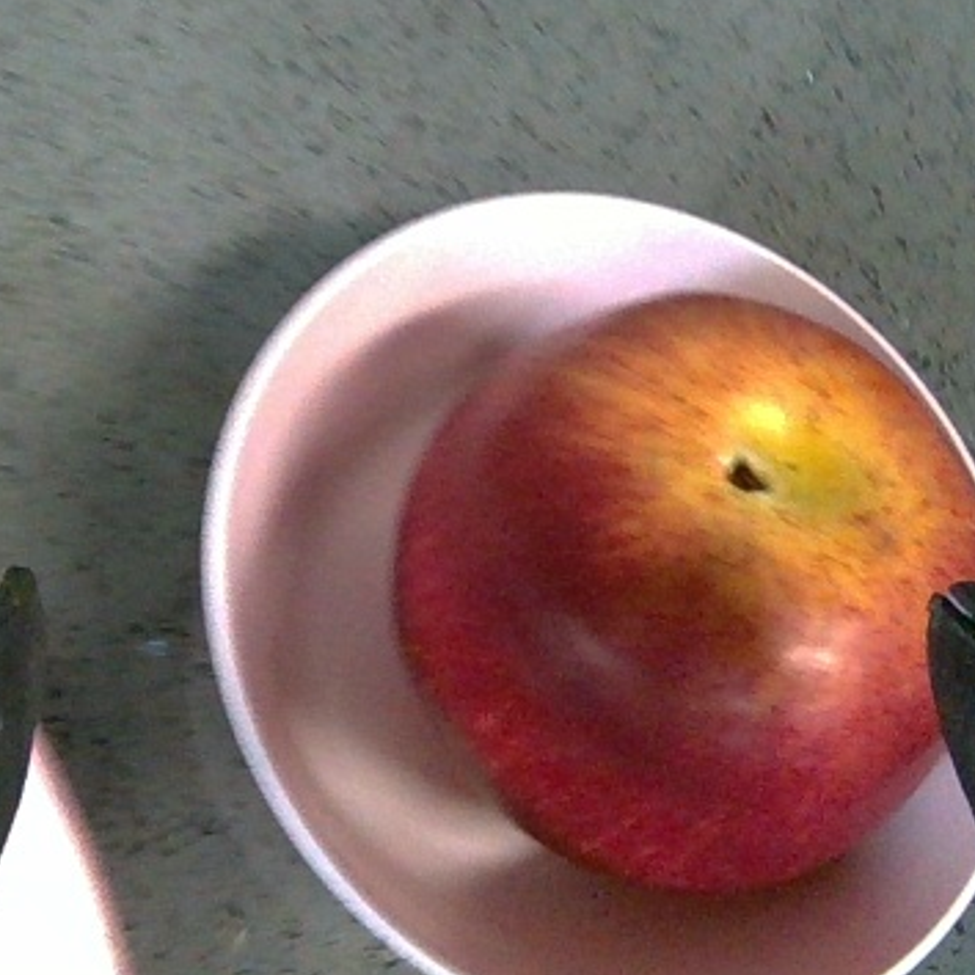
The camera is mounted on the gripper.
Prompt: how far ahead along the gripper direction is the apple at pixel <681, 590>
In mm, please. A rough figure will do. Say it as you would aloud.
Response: Eighteen millimetres.

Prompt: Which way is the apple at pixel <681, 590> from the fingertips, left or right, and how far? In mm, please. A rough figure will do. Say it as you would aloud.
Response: Twenty-six millimetres right.

